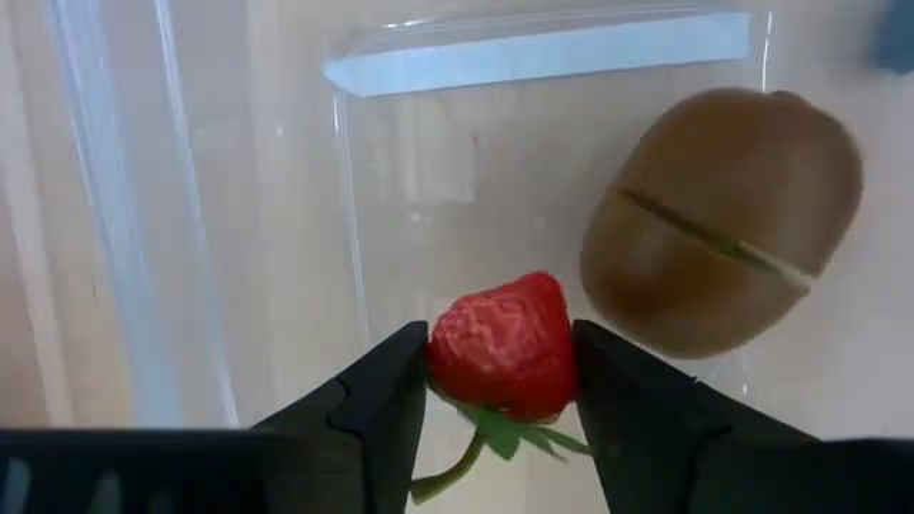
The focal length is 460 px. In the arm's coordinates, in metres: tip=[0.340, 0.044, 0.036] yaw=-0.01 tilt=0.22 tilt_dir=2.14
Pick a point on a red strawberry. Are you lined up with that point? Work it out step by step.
Red strawberry: pixel (503, 347)
Going straight down, the gripper lands at: (504, 342)
Offset right in the image ≈ 0.001 m
Offset up in the image ≈ 0.005 m
Image right, in the arm's axes = (cos(yaw), sin(yaw)) = (cos(-0.01), sin(-0.01)) = (1.000, -0.010)
Image up, in the arm's axes = (-sin(yaw), cos(yaw)) = (0.010, 1.000)
Move = offset right × image right + offset up × image up = 0.001 × (1.000, -0.010) + 0.005 × (0.010, 1.000) = (0.001, 0.005) m
Target = tip + move = (0.340, 0.044) + (0.001, 0.005) = (0.341, 0.049) m
Distance to move = √(0.001² + 0.005²) = 0.005 m
Lined up (within 0.02 m)? 0.005 < 0.02, so yes
